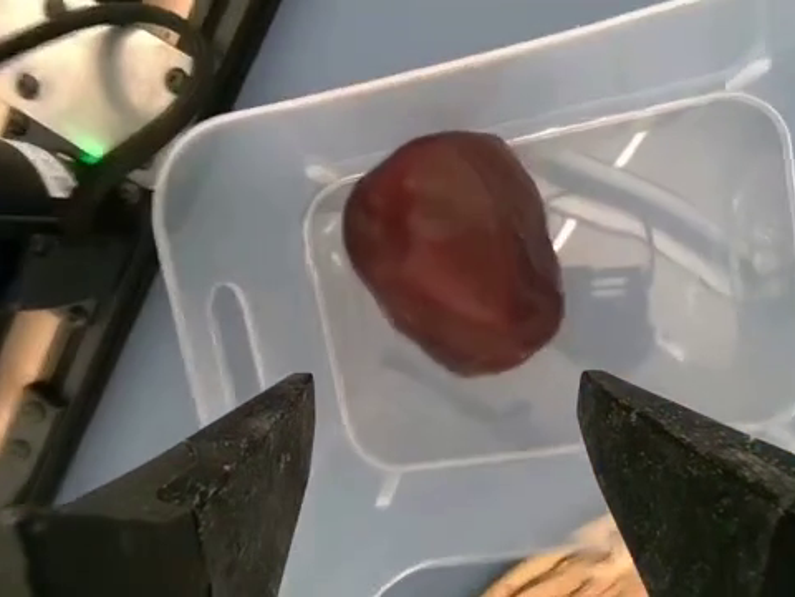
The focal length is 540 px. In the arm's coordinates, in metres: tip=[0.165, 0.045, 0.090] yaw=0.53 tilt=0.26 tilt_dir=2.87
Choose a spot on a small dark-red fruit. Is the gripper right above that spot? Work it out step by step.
Small dark-red fruit: pixel (456, 252)
Where the gripper would land: (461, 350)
Gap right in the image ~ -0.001 m
Gap up in the image ~ 0.027 m
Image right, in the arm's axes = (cos(yaw), sin(yaw)) = (cos(0.53), sin(0.53)) = (0.863, 0.506)
Image up, in the arm's axes = (-sin(yaw), cos(yaw)) = (-0.506, 0.863)
Move = gap right * image right + gap up * image up = -0.001 * (0.863, 0.506) + 0.027 * (-0.506, 0.863) = (-0.015, 0.023) m
New position = tip + move = (0.165, 0.045) + (-0.015, 0.023) = (0.150, 0.068) m
Length of the move = sqrt((-0.015)**2 + 0.023**2) = 0.027 m
Lined up (within 0.02 m)? 0.027 >= 0.02, so no
